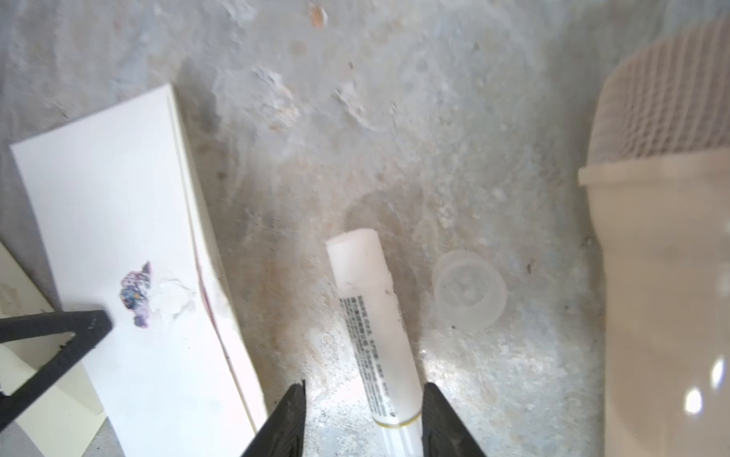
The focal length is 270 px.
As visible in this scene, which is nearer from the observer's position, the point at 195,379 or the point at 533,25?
the point at 533,25

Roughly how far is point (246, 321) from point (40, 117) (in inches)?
7.39

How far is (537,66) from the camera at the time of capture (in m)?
0.112

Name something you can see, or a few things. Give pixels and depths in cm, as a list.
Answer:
- white glue stick (373, 320): 10.9 cm
- beige microphone-like tube (671, 258): 7.5 cm

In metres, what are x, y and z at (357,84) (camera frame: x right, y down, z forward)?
(-0.004, -0.061, 0.128)

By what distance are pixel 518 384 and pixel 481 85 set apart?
0.123 m

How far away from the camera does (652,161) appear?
0.235 feet

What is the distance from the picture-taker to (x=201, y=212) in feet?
0.491

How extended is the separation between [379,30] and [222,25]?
8.2cm

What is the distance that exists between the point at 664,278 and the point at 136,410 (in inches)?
10.57

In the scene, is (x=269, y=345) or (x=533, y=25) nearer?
(x=533, y=25)

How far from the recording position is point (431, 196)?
0.123m

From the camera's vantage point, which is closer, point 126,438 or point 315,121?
point 315,121

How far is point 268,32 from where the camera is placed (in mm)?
136

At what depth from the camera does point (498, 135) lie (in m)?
0.116

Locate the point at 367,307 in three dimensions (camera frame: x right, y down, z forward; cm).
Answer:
(0.1, 3.1, 11.0)

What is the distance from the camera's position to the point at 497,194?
0.384 feet

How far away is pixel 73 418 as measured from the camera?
183mm
